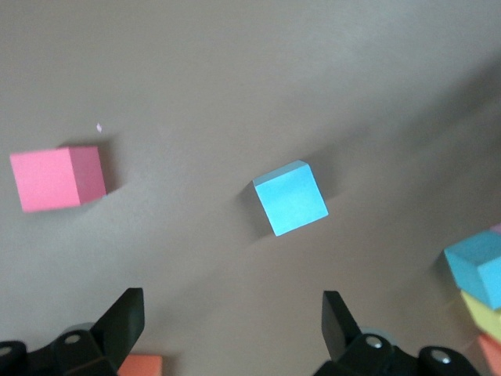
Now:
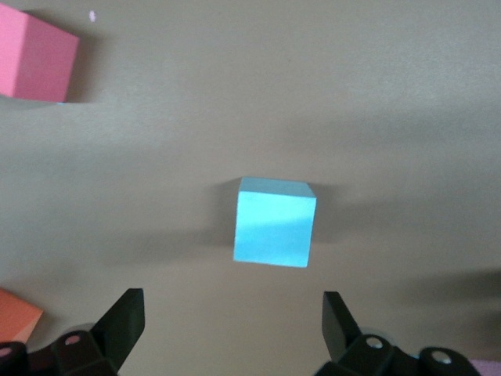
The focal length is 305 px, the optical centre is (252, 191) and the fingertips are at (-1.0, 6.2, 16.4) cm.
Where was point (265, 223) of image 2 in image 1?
[284, 198]
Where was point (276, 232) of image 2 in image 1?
[294, 200]
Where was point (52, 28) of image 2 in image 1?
[82, 149]
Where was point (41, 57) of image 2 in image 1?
[84, 171]
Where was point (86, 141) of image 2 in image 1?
[133, 213]
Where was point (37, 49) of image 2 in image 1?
[80, 167]
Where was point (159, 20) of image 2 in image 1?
[142, 107]
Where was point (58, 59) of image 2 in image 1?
[93, 167]
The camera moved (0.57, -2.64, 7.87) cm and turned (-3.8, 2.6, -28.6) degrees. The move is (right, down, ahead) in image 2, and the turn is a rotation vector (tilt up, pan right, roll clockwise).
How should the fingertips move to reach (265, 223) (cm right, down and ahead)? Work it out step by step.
Same point in image 1: (284, 198)
Lens distortion: small
With the camera's turn undone = (284, 198) rotated by (3.8, -2.6, 28.6) degrees = (268, 190)
Shift in y = 190 - 223 = -33 px
Pixels from centre = 190 - 191 = -1 px
Depth = (focal length * move down - pixels from centre * move ahead) / shift = (305 * (-2.64) - (-1) * 7.87) / (-33) = (-805.2 - (-7.87)) / (-33) = -797.33 / (-33) = 24.2 cm
Right of the camera = (x - centre x) * depth / focal length = (265 - 252) * 24.2 / 305 = 1.0 cm
Down from the camera = (y - centre y) * depth / focal length = (223 - 191) * 24.2 / 305 = 2.5 cm
Offset = (right, down, depth) - fingertips = (1.0, 2.5, 24.2) - (-1.0, 6.2, 16.4) = (2.0, -3.7, 7.8) cm
Is that point where the fingertips would close? no
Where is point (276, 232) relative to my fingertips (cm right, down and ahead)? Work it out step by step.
Same point in image 1: (294, 200)
Lens distortion: small
With the camera's turn undone = (294, 200) rotated by (3.8, -2.6, 28.6) degrees = (276, 196)
Shift in y = 196 - 232 = -36 px
Pixels from centre = 196 - 191 = 5 px
Depth = (focal length * move down - pixels from centre * move ahead) / shift = (305 * (-2.64) - 5 * 7.87) / (-36) = (-805.2 - 39.35) / (-36) = -844.55 / (-36) = 23.5 cm
Right of the camera = (x - centre x) * depth / focal length = (276 - 252) * 23.5 / 305 = 1.8 cm
Down from the camera = (y - centre y) * depth / focal length = (232 - 191) * 23.5 / 305 = 3.2 cm
Offset = (right, down, depth) - fingertips = (1.8, 3.2, 23.5) - (-1.0, 6.2, 16.4) = (2.8, -3.0, 7.1) cm
Is that point where the fingertips would close? no
